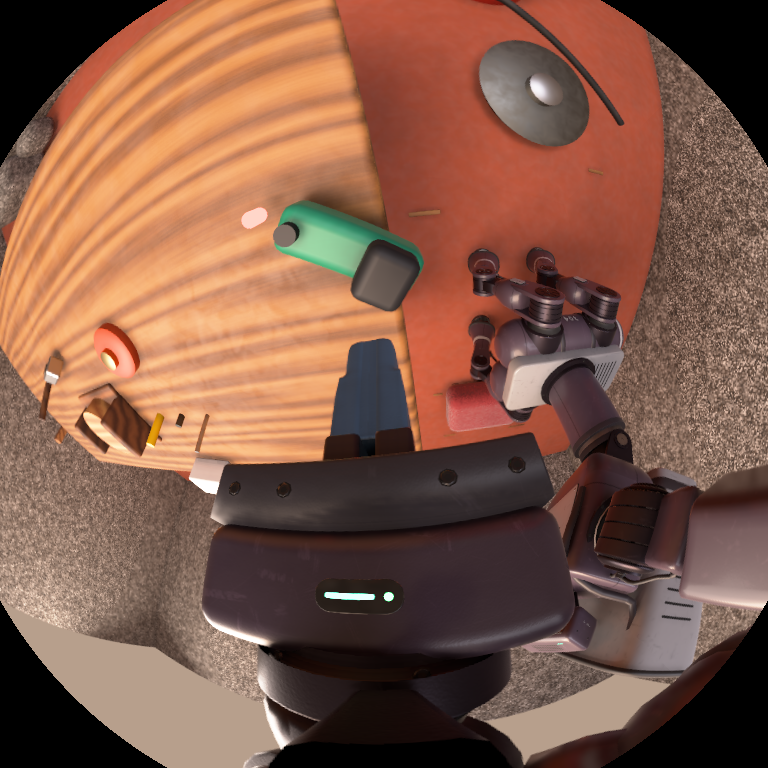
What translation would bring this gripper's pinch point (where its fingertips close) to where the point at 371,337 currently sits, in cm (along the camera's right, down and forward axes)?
(-1.3, -5.3, 20.7)

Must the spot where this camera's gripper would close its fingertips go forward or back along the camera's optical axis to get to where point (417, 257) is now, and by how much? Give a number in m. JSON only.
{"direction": "forward", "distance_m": 0.086}

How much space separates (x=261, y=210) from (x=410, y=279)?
153 millimetres

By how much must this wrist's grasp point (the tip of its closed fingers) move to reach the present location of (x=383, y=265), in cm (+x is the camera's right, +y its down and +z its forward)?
(0.3, -8.1, 5.2)

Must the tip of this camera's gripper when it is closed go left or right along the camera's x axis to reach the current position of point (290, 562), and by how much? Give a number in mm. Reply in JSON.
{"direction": "left", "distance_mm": 19}

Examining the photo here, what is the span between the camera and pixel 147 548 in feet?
5.70

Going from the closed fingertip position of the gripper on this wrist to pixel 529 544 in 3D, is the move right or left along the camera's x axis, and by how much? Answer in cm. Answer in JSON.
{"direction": "right", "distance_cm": 3.4}

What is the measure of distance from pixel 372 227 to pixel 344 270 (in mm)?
49

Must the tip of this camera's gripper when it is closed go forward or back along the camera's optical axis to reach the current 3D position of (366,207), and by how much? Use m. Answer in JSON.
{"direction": "forward", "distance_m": 0.092}

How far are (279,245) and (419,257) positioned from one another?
0.12 m

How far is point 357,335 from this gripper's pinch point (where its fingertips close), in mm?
214

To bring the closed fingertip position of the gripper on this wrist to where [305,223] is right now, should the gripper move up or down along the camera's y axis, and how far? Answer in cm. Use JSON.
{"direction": "up", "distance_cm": 12.6}

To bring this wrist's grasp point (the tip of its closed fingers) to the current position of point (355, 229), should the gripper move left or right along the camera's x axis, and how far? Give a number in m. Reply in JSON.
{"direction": "left", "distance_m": 0.021}

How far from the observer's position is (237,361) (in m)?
0.36

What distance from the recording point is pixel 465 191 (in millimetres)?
785

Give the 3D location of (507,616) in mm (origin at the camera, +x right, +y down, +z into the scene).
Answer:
(24, 46, 34)

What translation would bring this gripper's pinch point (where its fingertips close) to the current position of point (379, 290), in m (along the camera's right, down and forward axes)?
(-0.001, -0.066, 0.067)

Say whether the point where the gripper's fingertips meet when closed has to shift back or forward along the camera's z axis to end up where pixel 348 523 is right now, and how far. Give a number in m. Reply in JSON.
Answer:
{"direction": "back", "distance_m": 0.075}

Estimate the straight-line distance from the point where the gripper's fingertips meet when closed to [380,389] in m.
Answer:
0.04

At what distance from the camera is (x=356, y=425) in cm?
8.4
